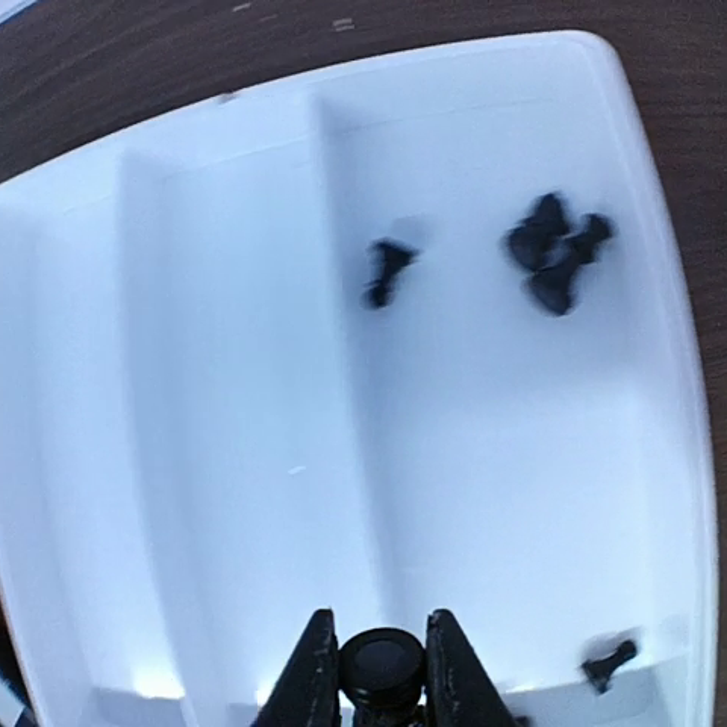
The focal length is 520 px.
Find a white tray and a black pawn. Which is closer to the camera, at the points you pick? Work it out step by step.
White tray: pixel (226, 450), depth ≈ 19.2 cm
Black pawn: pixel (536, 234), depth ≈ 17.2 cm
Depths: 17.2 < 19.2
Answer: black pawn
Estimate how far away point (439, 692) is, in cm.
6.6
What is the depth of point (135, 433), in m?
0.199
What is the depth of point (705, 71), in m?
0.177
